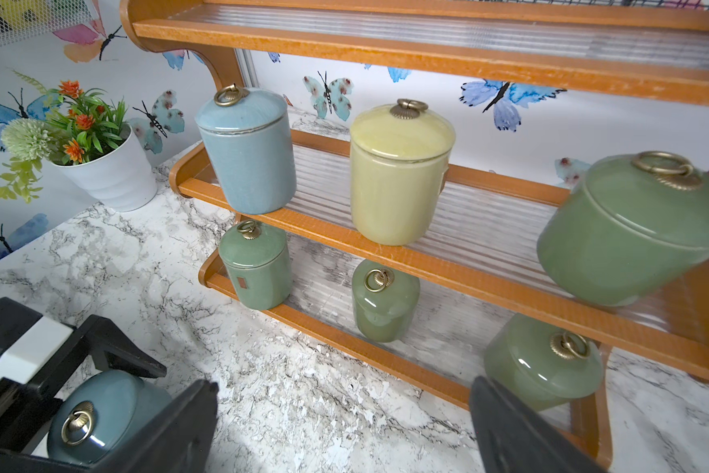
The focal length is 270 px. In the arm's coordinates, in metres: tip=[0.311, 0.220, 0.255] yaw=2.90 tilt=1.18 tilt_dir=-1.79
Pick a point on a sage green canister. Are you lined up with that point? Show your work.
Sage green canister: at (252, 245)
Spot straight below the gripper: (348, 462)
Offset right in the picture ≈ -0.105 m
Offset up in the picture ≈ 0.174 m
Picture right, in the arm's axes = (cos(yaw), sin(yaw)) = (cos(2.90), sin(2.90)) = (-0.971, 0.239)
Picture up, in the arm's axes = (-sin(yaw), cos(yaw)) = (-0.239, -0.971)
Move = offset right × picture right + offset up × picture up = -0.105 × (-0.971, 0.239) + 0.174 × (-0.239, -0.971) = (0.060, -0.194) m
Goal = tip + move = (0.311, 0.220) + (0.060, -0.194) = (0.371, 0.026) m
Distance to move = √(0.060² + (-0.194)²) = 0.203 m
Lined up (within 0.02 m)? 0.203 ≥ 0.02, so no
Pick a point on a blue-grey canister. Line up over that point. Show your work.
Blue-grey canister: at (242, 120)
Spot straight below the gripper: (348, 462)
Offset right in the picture ≈ -0.078 m
Offset up in the picture ≈ 0.183 m
Picture right, in the arm's axes = (cos(yaw), sin(yaw)) = (cos(2.90), sin(2.90)) = (-0.971, 0.239)
Picture up, in the arm's axes = (-sin(yaw), cos(yaw)) = (-0.239, -0.971)
Move = offset right × picture right + offset up × picture up = -0.078 × (-0.971, 0.239) + 0.183 × (-0.239, -0.971) = (0.032, -0.196) m
Goal = tip + move = (0.311, 0.220) + (0.032, -0.196) = (0.343, 0.024) m
Distance to move = √(0.032² + (-0.196)²) = 0.199 m
Lined up before moving (within 0.02 m)? 0.199 ≥ 0.02, so no
